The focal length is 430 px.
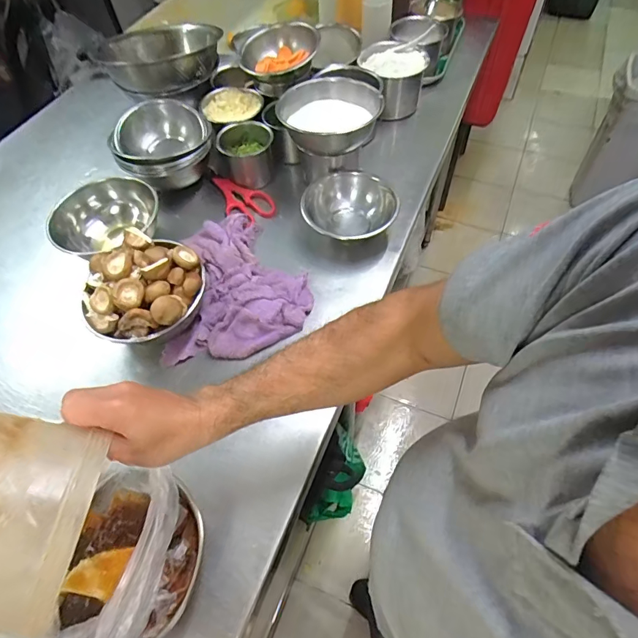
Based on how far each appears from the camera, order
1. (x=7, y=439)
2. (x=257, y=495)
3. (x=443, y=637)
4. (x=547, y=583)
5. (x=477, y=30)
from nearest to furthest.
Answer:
(x=547, y=583) < (x=443, y=637) < (x=7, y=439) < (x=257, y=495) < (x=477, y=30)

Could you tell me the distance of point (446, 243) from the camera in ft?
6.033

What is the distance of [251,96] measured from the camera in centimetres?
81.0

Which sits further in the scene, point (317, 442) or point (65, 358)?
point (65, 358)

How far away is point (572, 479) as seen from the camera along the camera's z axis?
0.192m

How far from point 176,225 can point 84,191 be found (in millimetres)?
150

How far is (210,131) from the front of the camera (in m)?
0.767

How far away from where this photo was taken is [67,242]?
25.95 inches

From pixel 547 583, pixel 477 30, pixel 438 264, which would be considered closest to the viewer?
pixel 547 583

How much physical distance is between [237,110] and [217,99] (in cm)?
4.6

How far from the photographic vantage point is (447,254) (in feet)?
5.963

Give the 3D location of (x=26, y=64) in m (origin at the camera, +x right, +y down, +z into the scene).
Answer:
(-1.008, -0.875, 1.472)

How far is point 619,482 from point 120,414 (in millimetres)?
315

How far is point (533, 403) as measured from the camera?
9.19 inches

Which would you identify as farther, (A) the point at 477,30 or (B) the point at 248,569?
(A) the point at 477,30

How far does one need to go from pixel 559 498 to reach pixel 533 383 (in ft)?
0.212

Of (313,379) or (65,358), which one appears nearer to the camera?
(313,379)

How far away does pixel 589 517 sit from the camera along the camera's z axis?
160 mm

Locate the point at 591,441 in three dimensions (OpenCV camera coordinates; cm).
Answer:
(12.2, 5.5, 19.1)

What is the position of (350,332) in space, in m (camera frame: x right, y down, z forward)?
(0.027, 0.012, 0.371)

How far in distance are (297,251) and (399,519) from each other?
48.8 cm

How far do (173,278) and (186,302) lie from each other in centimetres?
4.0

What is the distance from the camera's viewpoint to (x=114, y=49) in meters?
0.848
